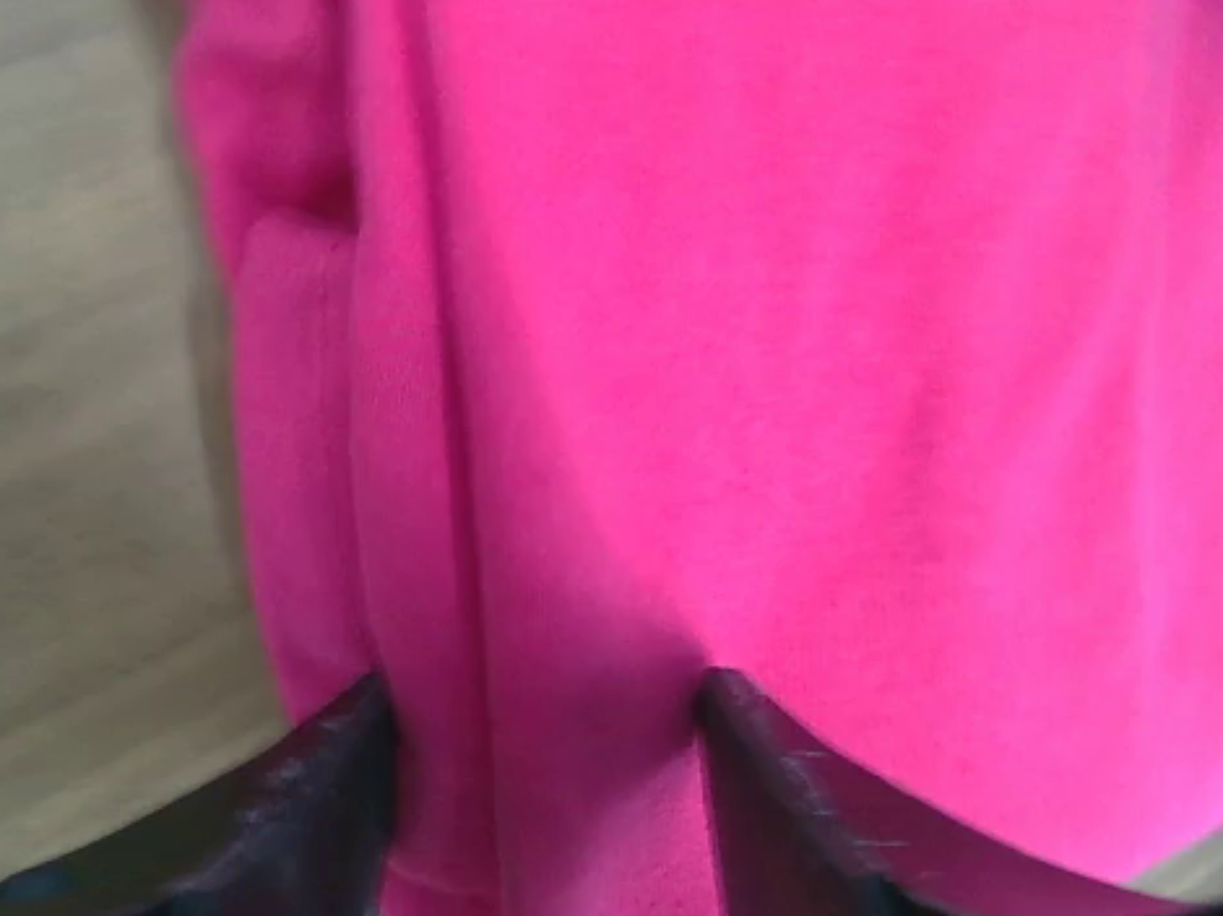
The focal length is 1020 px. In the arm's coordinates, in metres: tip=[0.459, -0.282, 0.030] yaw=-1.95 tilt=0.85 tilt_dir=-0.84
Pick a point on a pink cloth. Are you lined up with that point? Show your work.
Pink cloth: at (810, 316)
Going straight down, the gripper lands at: (542, 698)
Error right in the picture ≈ 0.041 m
Error up in the picture ≈ 0.055 m
Picture right, in the arm's axes = (cos(yaw), sin(yaw)) = (cos(-1.95), sin(-1.95)) = (-0.370, -0.929)
Picture up, in the arm's axes = (-sin(yaw), cos(yaw)) = (0.929, -0.370)
Move = error right * picture right + error up * picture up = 0.041 * (-0.370, -0.929) + 0.055 * (0.929, -0.370) = (0.036, -0.058) m
Target = tip + move = (0.459, -0.282) + (0.036, -0.058) = (0.495, -0.340) m
Length of the move = sqrt(0.036^2 + (-0.058)^2) = 0.068 m
Lined up (within 0.02 m)? 0.068 >= 0.02, so no
